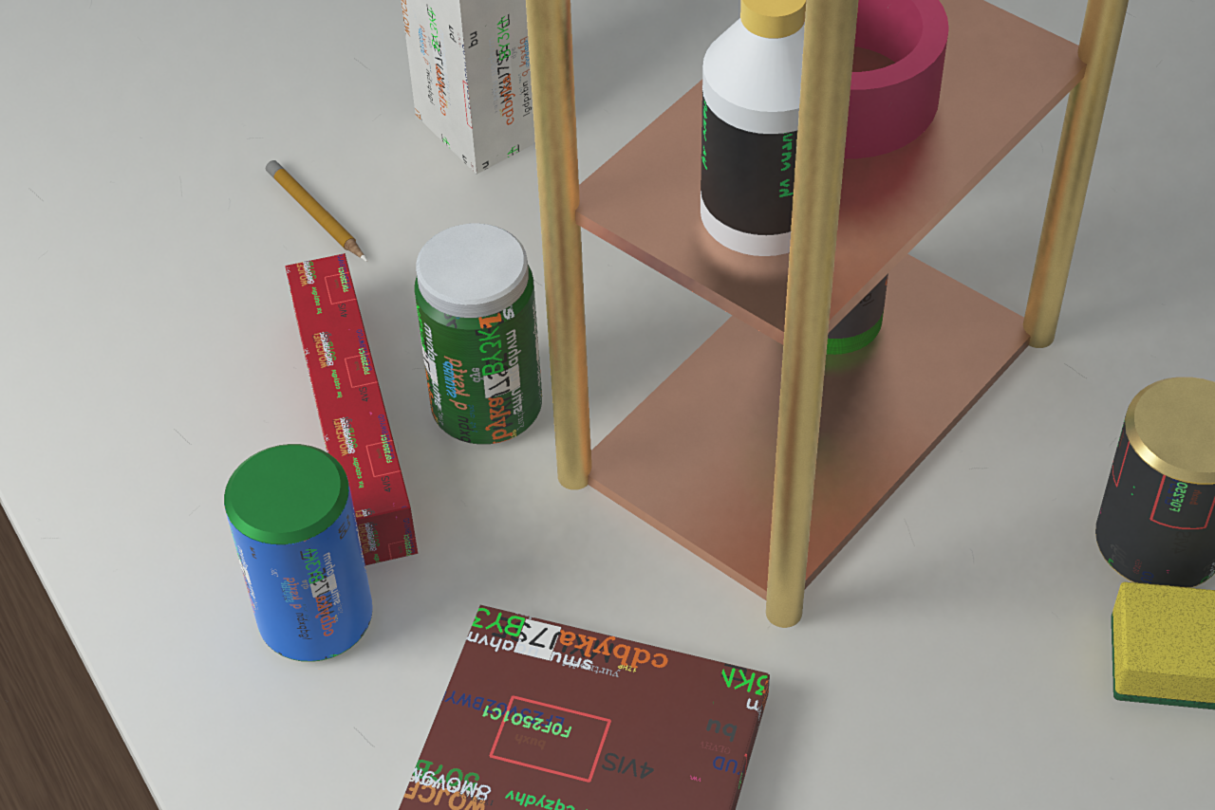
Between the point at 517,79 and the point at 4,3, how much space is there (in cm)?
42.8

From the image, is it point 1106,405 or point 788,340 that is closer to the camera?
point 788,340

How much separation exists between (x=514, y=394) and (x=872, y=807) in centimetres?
32.1

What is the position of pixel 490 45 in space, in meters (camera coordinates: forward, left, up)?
(1.336, 0.076, 0.232)

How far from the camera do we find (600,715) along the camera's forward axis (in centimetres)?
111.4

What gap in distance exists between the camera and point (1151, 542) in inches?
45.20

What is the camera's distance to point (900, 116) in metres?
1.06

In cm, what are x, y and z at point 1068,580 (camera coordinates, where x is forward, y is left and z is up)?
(118.9, -26.5, -10.1)

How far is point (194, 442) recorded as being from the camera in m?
1.27

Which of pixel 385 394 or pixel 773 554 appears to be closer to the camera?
pixel 773 554

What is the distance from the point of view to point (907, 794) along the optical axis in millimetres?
1104

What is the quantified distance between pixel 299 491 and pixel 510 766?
183 millimetres

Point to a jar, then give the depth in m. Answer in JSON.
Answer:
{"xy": [478, 333], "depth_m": 1.175}

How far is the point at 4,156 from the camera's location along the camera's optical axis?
143.1 centimetres

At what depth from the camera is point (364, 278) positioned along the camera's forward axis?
4.433ft

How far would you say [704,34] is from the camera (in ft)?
4.91

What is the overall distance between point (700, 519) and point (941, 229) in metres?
0.29

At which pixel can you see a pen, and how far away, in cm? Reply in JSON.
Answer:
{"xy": [314, 209], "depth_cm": 137.9}

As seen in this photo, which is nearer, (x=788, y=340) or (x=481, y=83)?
(x=788, y=340)
